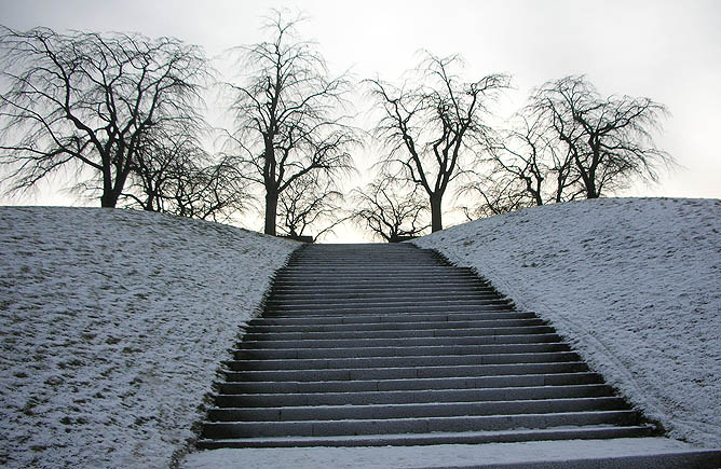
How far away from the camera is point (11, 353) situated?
5.26 m

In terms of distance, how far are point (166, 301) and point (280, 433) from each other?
370 cm

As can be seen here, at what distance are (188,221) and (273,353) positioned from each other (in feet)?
26.4

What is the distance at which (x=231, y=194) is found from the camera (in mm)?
22594

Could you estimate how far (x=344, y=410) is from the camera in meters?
5.95

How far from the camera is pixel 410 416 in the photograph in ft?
19.4

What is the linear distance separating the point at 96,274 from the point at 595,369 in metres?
7.96

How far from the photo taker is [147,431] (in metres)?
5.00

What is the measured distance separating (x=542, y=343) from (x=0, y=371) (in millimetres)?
7177

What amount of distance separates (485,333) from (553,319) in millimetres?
1268

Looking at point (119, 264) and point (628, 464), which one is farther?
point (119, 264)

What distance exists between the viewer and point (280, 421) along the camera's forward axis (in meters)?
5.92

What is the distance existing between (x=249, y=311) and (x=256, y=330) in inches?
31.0

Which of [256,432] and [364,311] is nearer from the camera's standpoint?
[256,432]

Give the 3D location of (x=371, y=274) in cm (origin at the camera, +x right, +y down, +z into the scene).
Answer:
(29, 101, 1224)

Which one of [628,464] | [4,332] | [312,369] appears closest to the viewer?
[628,464]

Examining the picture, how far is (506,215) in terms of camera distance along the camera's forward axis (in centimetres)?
1689

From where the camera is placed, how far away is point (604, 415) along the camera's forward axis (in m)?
5.77

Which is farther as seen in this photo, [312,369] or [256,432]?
[312,369]

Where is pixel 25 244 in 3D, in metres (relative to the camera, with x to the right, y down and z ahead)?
(-5.87, 0.17, 8.47)

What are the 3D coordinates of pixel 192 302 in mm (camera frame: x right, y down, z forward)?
(-2965, 1201, 8547)

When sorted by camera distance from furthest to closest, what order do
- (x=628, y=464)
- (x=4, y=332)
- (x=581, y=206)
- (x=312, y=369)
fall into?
(x=581, y=206), (x=312, y=369), (x=4, y=332), (x=628, y=464)

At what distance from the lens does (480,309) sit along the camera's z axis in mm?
9422
